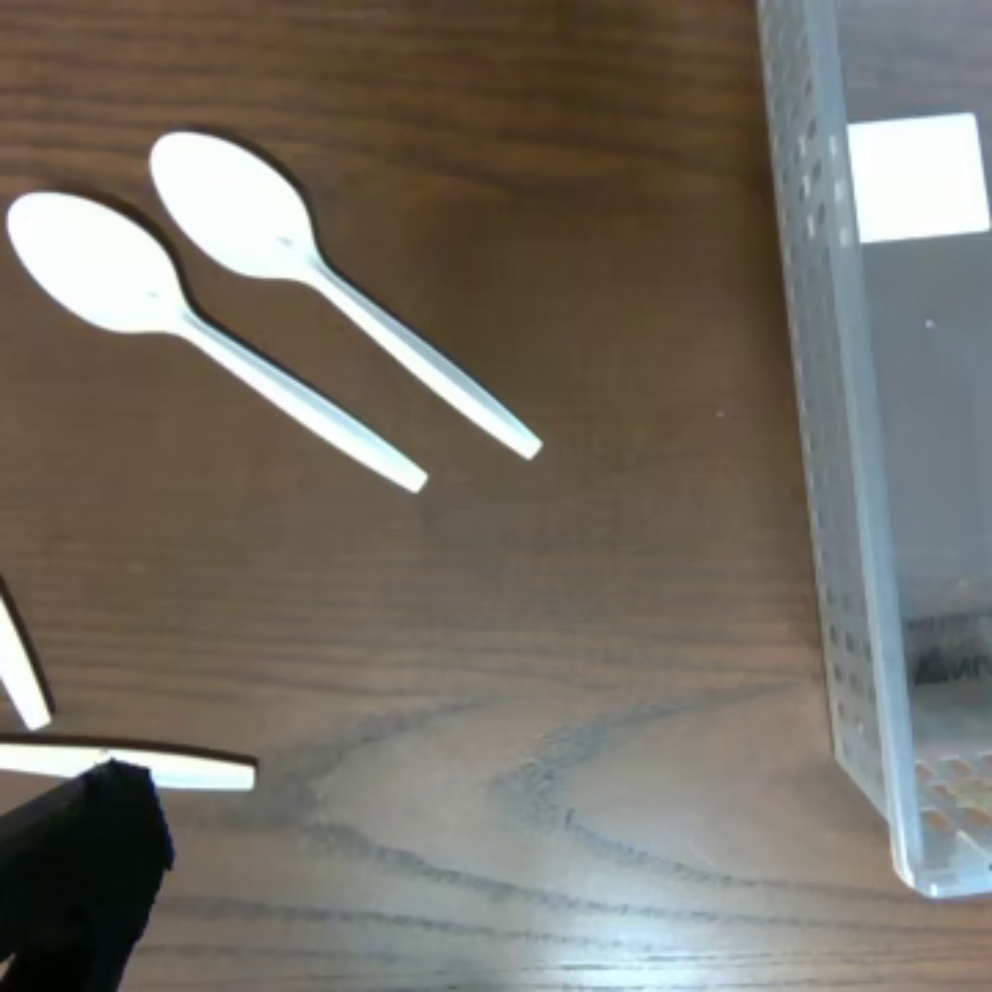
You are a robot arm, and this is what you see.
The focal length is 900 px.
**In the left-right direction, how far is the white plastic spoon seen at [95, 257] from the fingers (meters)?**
0.168m to the left

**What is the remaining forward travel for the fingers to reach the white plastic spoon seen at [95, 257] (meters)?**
about 0.250m

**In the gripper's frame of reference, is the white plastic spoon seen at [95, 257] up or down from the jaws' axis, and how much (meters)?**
0.010m up

